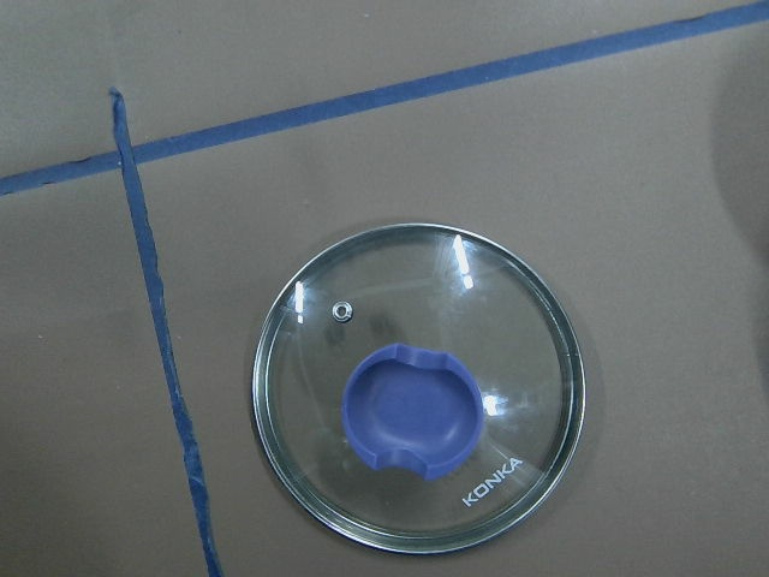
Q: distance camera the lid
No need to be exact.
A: 25 centimetres
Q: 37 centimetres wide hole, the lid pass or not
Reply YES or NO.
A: YES
